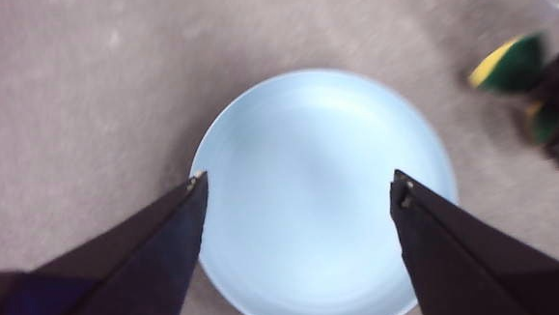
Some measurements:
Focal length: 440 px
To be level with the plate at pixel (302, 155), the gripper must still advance 0.212 meters.
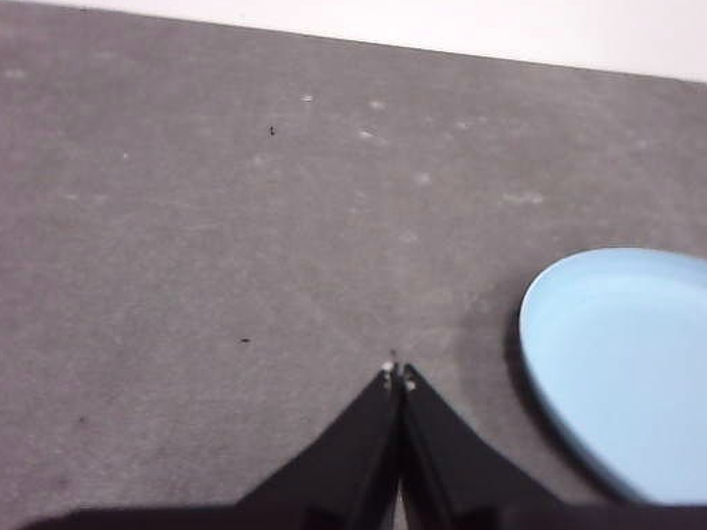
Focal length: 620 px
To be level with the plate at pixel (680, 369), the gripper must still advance 0.176 meters.
